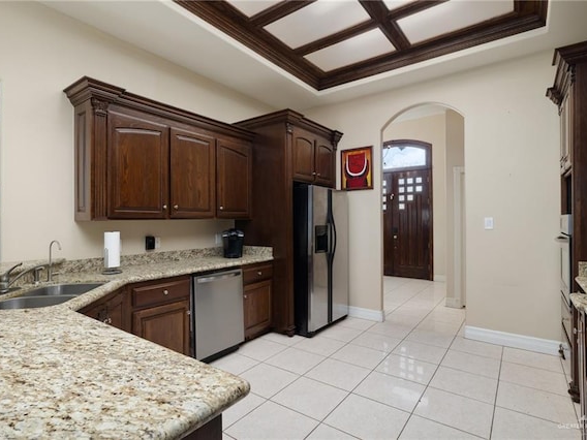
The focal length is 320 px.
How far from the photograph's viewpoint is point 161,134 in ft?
9.04

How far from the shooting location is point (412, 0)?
260 cm

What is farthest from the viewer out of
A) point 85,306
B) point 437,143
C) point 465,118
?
point 437,143

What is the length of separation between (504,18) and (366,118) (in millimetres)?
1643

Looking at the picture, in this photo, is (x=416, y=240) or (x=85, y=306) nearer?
(x=85, y=306)

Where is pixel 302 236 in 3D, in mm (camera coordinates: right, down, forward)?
(92, 176, 3466)

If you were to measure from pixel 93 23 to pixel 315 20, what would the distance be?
1.87 metres

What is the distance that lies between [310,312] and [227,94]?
2746mm

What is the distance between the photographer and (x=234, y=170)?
3.39m

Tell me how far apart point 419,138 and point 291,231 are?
4.51 metres

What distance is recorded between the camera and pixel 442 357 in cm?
290

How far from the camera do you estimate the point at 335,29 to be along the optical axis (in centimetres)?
298

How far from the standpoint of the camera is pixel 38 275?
82.7 inches

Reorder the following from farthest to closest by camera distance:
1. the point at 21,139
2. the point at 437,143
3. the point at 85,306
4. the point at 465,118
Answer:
the point at 437,143
the point at 465,118
the point at 21,139
the point at 85,306

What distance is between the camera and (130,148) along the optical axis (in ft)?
8.37

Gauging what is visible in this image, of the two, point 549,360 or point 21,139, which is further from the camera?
point 549,360

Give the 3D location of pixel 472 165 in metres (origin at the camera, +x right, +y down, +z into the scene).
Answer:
(1.89, -0.57, 3.38)

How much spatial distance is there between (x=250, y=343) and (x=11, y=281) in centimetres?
207

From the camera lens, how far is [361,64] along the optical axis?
3.64 m

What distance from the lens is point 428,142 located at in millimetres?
6541

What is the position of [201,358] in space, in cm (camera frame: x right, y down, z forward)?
(-80, 119, 269)

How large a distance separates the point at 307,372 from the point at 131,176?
2.17 metres

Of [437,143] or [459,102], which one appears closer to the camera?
[459,102]
